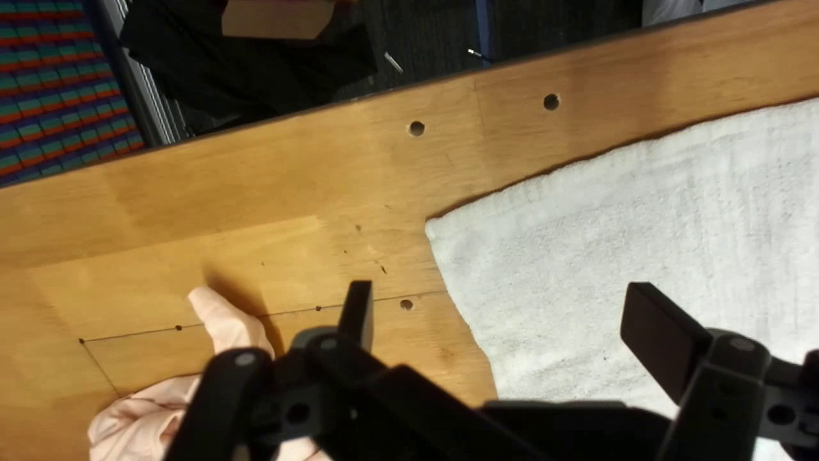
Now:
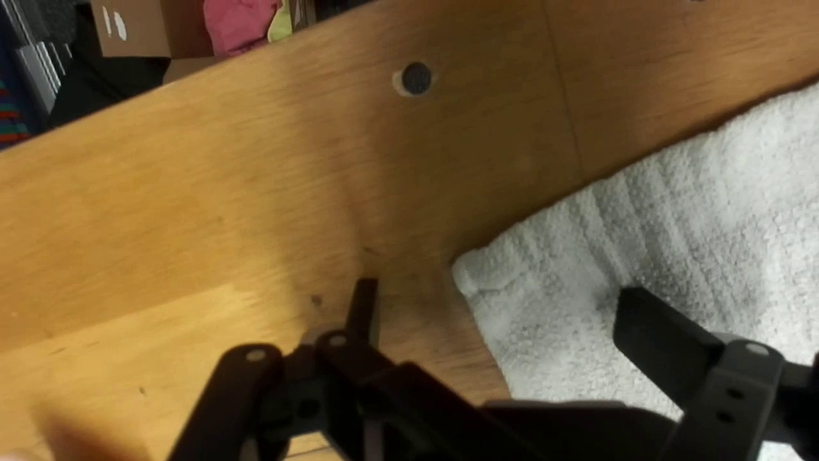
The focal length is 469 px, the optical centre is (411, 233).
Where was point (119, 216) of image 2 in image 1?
[263, 176]
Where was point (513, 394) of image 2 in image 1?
[453, 285]
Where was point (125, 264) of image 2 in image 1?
[263, 199]
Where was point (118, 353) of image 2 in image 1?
[253, 244]
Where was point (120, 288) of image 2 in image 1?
[259, 211]
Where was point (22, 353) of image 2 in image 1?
[202, 238]
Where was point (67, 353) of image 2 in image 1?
[226, 241]
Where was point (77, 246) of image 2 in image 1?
[239, 188]
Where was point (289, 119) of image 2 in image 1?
[353, 140]
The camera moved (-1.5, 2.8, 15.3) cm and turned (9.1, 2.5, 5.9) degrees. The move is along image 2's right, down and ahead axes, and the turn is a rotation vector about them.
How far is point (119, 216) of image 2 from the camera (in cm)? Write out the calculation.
Match in image 1: (263, 176)
Lens distortion: small
Corrected for the turn = (263, 176) rotated by (-9.1, -2.5, -5.9) degrees = (240, 267)
Shift in x = 240 - 119 = 121 px
Pixels from centre = 240 - 411 = -171 px
Depth = (focal length · move right - pixels from centre · move ahead) / shift = (469 · (-1.5) - (-171) · 15.3) / 121 = (-703.5 - (-2616.3)) / 121 = 1912.8 / 121 = 15.8 cm
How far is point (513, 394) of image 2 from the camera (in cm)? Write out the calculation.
Match in image 1: (453, 285)
Lens distortion: small
Corrected for the turn = (453, 285) rotated by (-9.1, -2.5, -5.9) degrees = (443, 358)
Shift in x = 443 - 513 = -70 px
Pixels from centre = 443 - 411 = 32 px
Depth = (focal length · move right - pixels from centre · move ahead) / shift = (469 · (-1.5) - 32 · 15.3) / (-70) = (-703.5 - 489.6) / (-70) = -1193.1 / (-70) = 17.0 cm
